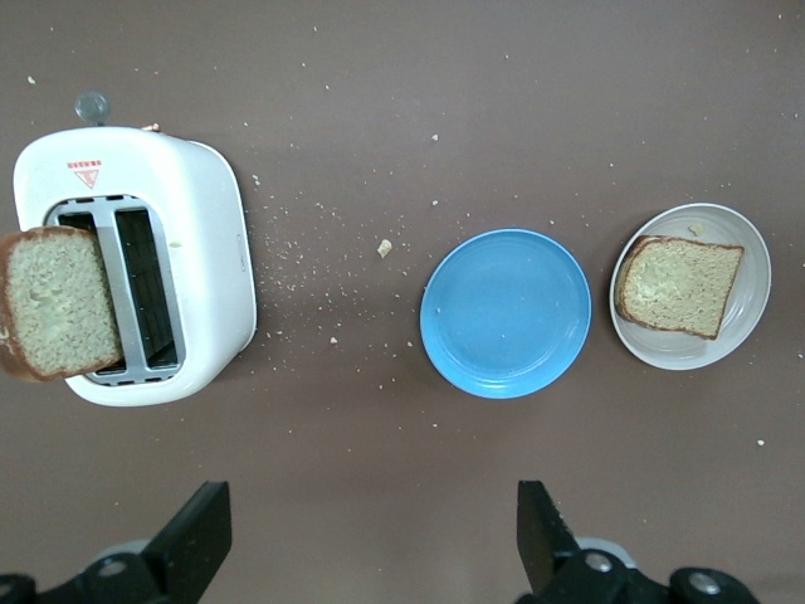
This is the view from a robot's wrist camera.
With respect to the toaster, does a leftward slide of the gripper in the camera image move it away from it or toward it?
toward it

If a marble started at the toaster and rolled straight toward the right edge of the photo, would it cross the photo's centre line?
yes

